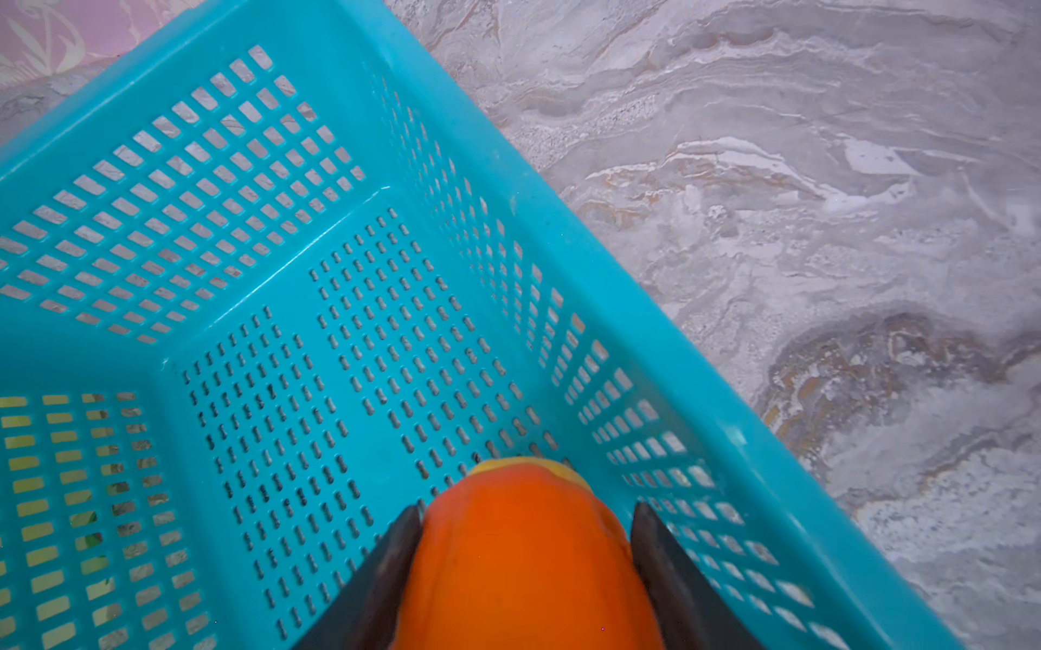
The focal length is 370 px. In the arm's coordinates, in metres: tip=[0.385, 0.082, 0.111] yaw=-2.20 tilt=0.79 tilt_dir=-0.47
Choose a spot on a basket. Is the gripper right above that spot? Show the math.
Basket: at (312, 303)
Where the gripper would land: (519, 525)
Gap right in the image ≈ -0.145 m
Gap up in the image ≈ 0.097 m
Image right, in the arm's axes = (cos(yaw), sin(yaw)) = (cos(-2.20), sin(-2.20)) = (-0.589, -0.808)
Image up, in the arm's axes = (-sin(yaw), cos(yaw)) = (0.808, -0.589)
Move = gap right × image right + gap up × image up = -0.145 × (-0.589, -0.808) + 0.097 × (0.808, -0.589) = (0.164, 0.060) m
Goal = tip + move = (0.385, 0.082) + (0.164, 0.060) = (0.549, 0.142) m
Distance to move = √(0.164² + 0.060²) = 0.175 m
Lined up (within 0.02 m)? 0.175 ≥ 0.02, so no
